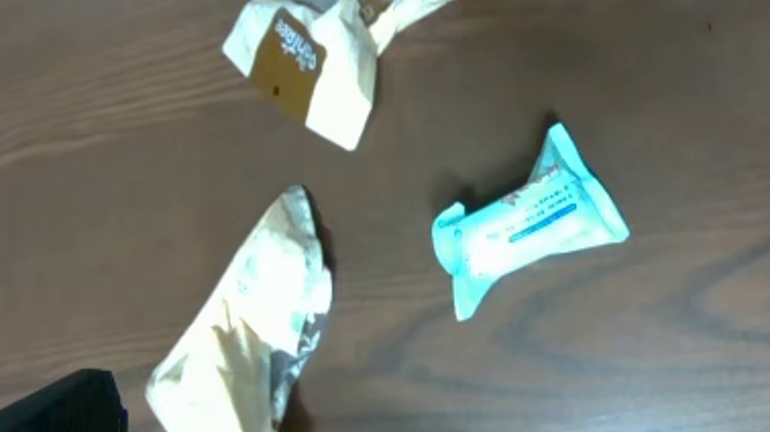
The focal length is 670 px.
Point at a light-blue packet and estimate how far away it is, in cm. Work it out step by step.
Location: (559, 217)
Edges: (439, 258), (596, 179)
Span in the image = sqrt((596 - 439)^2 + (258 - 179)^2) = 176 px
Real span: about 11.4 cm
Distance = focal length * real span / span in the image = 670 * 11.4 / 176 = 43.4 cm
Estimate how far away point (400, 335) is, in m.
0.463
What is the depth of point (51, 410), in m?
0.077
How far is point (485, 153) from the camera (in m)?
0.476
